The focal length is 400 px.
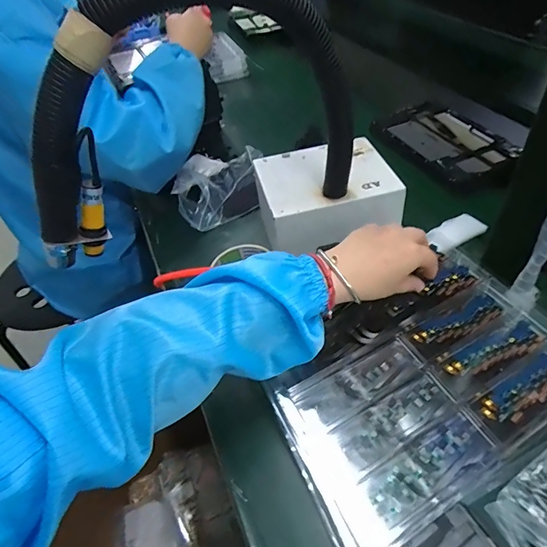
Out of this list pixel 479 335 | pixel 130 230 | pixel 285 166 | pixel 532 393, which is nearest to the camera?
pixel 532 393

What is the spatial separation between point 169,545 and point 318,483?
0.689 meters

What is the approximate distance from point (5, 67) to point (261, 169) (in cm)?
39.6

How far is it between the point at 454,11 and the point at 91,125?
67.68 inches

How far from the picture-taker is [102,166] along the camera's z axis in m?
0.529

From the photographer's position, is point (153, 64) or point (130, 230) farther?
point (130, 230)

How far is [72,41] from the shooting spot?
0.253 metres

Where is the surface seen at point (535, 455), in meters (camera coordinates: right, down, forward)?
(0.214, 0.148, 0.328)

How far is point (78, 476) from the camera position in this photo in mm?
242

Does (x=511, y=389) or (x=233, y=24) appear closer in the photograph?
(x=511, y=389)

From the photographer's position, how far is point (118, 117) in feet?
1.725

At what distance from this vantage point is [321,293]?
0.335 m

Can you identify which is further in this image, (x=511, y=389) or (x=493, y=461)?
(x=511, y=389)

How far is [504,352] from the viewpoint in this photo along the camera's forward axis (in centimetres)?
37.9

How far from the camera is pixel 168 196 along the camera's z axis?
0.731 metres

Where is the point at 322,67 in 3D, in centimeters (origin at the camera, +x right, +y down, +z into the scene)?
(4.5, -18.5, 35.0)

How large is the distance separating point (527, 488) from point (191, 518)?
2.405 ft

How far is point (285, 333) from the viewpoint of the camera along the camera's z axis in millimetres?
337

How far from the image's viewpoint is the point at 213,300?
0.314 meters

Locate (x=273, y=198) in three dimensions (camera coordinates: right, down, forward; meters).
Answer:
(0.000, -0.088, 0.466)

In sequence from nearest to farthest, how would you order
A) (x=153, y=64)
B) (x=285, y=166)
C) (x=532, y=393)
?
(x=532, y=393) → (x=285, y=166) → (x=153, y=64)

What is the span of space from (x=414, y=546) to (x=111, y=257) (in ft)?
2.281

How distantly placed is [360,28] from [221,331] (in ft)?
5.612
